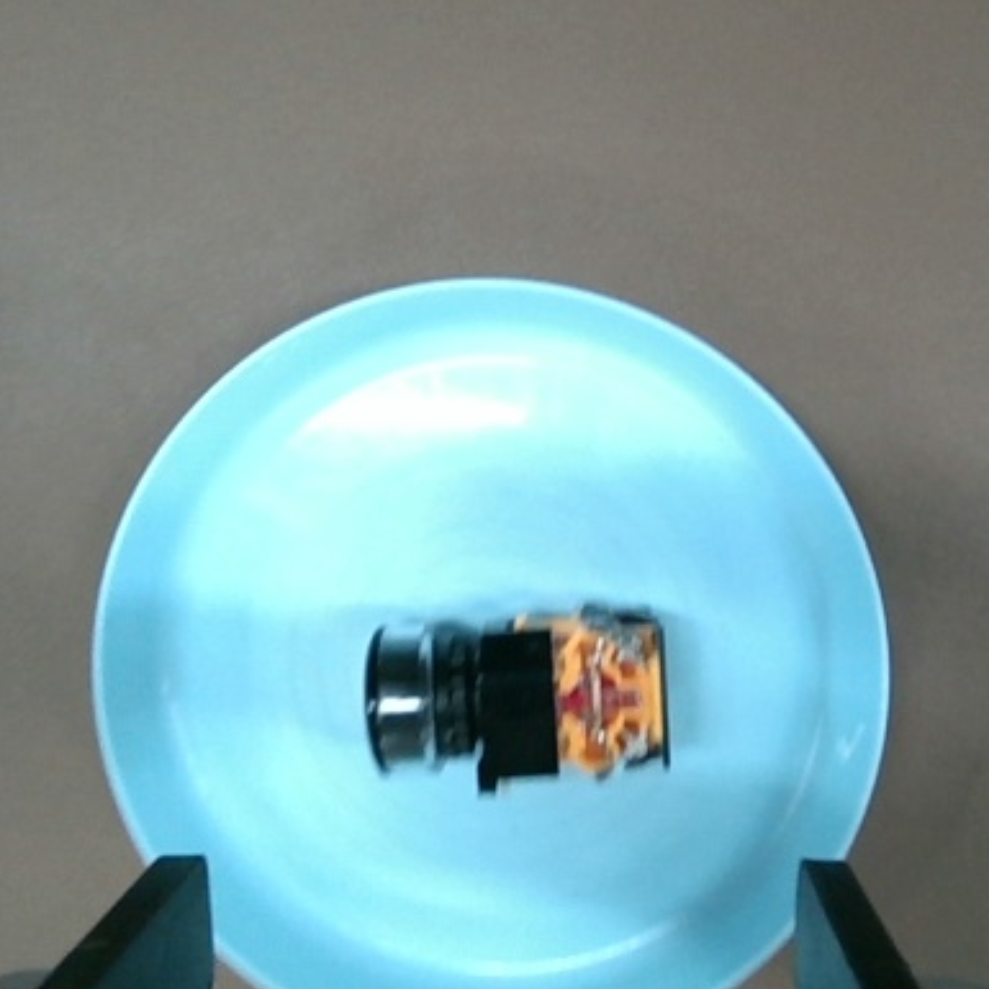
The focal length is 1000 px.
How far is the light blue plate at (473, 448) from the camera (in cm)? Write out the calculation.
Real size ≈ 18.5 cm
Edges: (252, 358), (735, 981)
Apparent size = √((735 − 252)² + (981 − 358)²) = 788 px
Depth = focal length × real size ÷ apparent size = 1000 × 18.5 ÷ 788 = 23.5 cm
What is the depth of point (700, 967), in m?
0.239
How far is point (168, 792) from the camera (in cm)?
24.1
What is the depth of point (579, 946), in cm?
24.8
